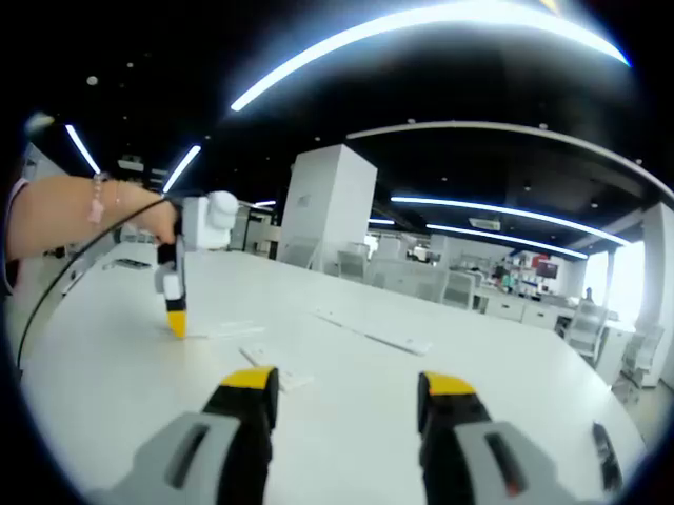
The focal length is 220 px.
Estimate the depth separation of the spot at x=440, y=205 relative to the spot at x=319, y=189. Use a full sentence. With the spot at x=319, y=189 set to zero depth, the spot at x=440, y=205 sits at 141 cm.
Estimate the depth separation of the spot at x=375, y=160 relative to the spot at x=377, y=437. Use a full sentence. With the spot at x=377, y=437 set to zero depth, the spot at x=375, y=160 sits at 323 cm.
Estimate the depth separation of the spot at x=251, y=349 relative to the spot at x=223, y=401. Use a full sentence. With the spot at x=223, y=401 set to zero depth, the spot at x=251, y=349 sits at 20 cm.
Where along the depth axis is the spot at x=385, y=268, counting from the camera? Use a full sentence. The scene depth at the spot at x=385, y=268 is 131 cm.
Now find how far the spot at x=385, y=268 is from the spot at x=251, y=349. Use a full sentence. Taking depth into account, the spot at x=251, y=349 and the spot at x=385, y=268 are 111 cm apart.
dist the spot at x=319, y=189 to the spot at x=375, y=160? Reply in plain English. Straight-line distance, the spot at x=319, y=189 to the spot at x=375, y=160: 126 cm.
